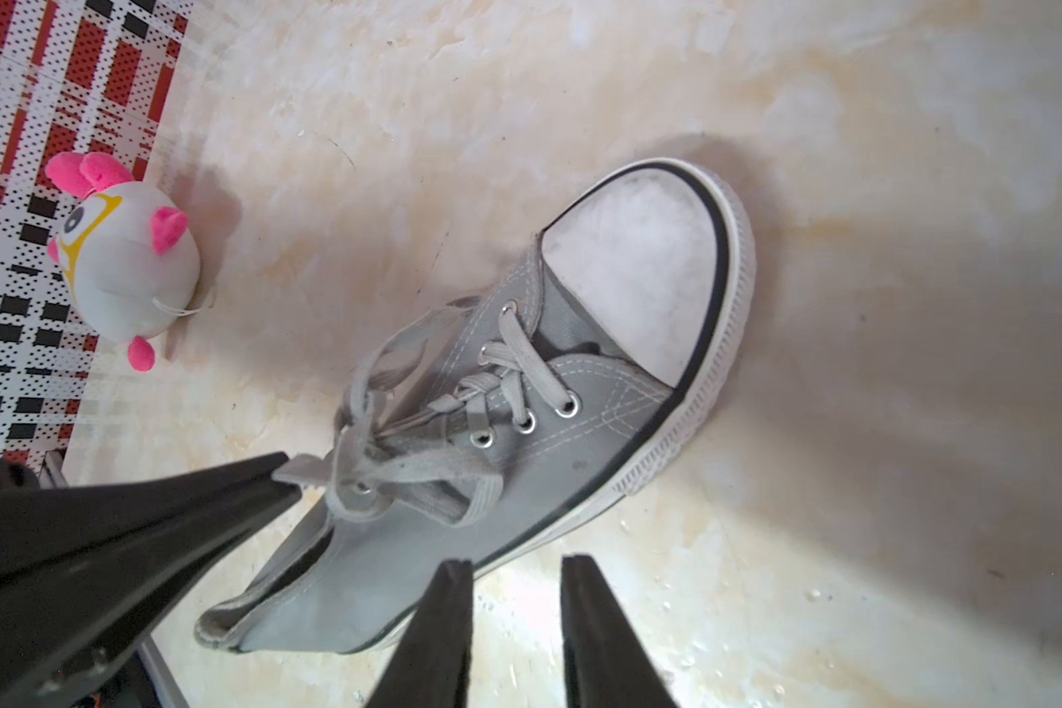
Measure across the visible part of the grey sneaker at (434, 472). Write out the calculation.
True size ≈ 25.0 cm
Edges: (205, 644), (750, 237)
Size in pixels = sqrt((750 - 205)^2 + (644 - 237)^2) = 680 px
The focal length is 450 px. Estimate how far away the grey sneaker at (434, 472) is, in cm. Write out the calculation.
Depth = focal length * true size / size in pixels = 450 * 25.0 / 680 = 16.5 cm
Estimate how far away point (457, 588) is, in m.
0.088
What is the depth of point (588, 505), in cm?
15.7
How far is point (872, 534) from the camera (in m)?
0.134
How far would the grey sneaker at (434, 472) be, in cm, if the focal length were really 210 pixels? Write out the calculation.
Depth = focal length * true size / size in pixels = 210 * 25.0 / 680 = 7.7 cm
